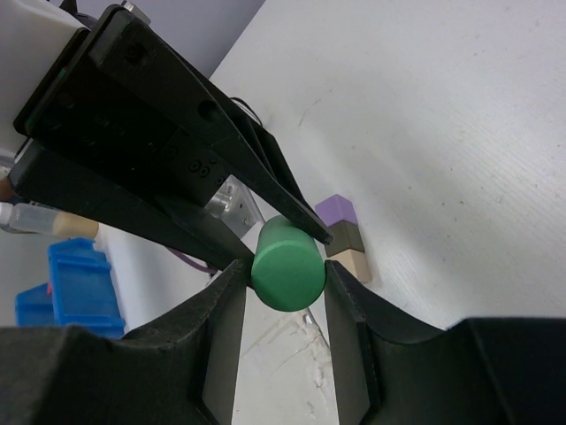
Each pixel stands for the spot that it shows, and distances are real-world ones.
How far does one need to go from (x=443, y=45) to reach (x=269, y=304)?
0.340 meters

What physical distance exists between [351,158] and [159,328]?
34.1cm

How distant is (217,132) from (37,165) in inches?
2.75

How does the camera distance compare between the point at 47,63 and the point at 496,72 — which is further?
the point at 496,72

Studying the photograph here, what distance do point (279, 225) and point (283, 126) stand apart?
0.337 m

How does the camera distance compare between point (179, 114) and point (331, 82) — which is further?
point (331, 82)

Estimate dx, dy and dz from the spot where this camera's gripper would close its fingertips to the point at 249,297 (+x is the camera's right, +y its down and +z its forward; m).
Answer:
(-0.048, 0.080, 0.276)

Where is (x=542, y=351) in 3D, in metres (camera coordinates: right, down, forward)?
(0.024, 0.013, 0.033)

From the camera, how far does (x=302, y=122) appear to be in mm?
454

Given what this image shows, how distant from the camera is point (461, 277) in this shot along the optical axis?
0.287 metres

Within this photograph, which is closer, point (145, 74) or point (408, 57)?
point (145, 74)

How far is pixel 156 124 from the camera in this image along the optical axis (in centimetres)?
16.4

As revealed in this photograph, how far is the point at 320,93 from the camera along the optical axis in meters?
0.448

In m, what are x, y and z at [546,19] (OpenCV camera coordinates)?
(0.219, -0.169, 0.294)

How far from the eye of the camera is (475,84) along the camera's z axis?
1.049 feet

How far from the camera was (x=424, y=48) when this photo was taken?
14.36 inches

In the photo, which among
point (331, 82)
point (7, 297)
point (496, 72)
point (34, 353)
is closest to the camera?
point (34, 353)

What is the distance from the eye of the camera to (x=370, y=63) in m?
0.407

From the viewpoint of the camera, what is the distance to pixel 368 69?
0.407 metres

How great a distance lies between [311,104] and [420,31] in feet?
0.488

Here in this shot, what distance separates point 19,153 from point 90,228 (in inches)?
26.87

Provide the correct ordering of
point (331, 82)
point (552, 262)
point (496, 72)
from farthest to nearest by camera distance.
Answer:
1. point (331, 82)
2. point (496, 72)
3. point (552, 262)

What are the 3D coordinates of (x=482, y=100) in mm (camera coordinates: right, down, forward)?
(174, -106, 312)

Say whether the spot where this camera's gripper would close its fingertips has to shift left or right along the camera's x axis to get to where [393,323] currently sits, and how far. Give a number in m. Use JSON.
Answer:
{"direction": "right", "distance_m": 0.025}

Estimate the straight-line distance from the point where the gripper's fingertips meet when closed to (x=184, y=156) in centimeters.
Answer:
8.2

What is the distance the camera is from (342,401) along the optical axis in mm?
98

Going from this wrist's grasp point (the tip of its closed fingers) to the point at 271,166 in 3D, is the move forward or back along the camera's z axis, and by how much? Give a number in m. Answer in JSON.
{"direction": "forward", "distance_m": 0.045}
